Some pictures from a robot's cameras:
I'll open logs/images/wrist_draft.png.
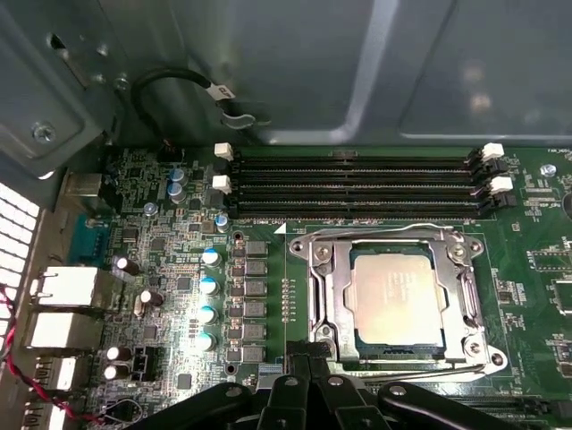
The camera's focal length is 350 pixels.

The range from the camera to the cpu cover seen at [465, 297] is 173mm.
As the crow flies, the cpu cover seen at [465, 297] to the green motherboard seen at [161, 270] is 154mm.
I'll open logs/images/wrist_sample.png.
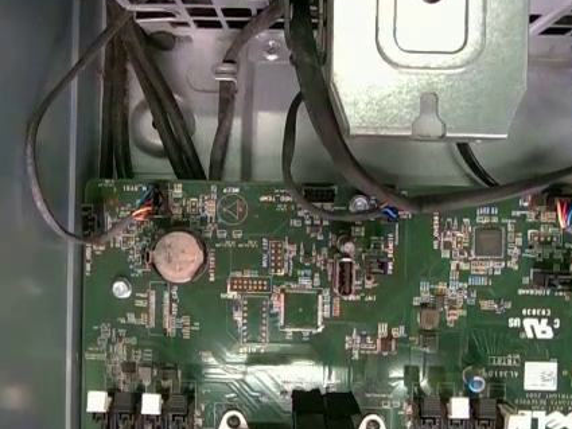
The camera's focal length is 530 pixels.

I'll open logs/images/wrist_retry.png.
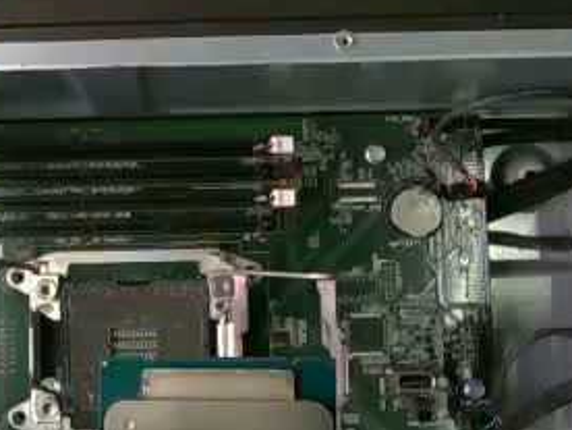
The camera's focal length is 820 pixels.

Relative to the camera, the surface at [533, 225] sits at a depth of 366mm.
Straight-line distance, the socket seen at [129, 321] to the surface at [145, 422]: 177mm.
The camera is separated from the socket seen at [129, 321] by 326mm.
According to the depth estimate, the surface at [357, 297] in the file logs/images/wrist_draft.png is 171mm from the camera.
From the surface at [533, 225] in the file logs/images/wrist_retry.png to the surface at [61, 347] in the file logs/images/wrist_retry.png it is 204mm.
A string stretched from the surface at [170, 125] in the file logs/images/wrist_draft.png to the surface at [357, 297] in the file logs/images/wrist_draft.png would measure 134mm.
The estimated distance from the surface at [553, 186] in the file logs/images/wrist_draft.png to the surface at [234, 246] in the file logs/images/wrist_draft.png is 185mm.
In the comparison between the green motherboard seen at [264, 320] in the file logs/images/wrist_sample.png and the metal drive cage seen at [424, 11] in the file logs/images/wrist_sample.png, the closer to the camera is the metal drive cage.
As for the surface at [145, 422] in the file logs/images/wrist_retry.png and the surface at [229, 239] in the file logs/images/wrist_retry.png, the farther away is the surface at [229, 239] in the file logs/images/wrist_retry.png.
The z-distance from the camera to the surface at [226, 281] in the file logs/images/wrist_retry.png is 326mm.
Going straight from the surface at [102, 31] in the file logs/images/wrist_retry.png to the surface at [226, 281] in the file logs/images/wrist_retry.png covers 160mm.
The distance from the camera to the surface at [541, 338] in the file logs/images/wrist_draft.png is 170mm.
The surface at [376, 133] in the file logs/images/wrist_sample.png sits 130mm from the camera.
